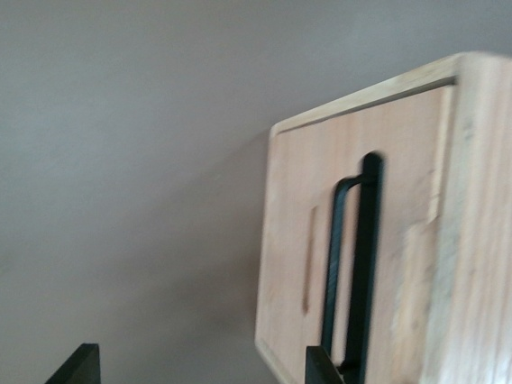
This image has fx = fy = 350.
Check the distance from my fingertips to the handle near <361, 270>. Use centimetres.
13.6 centimeters.
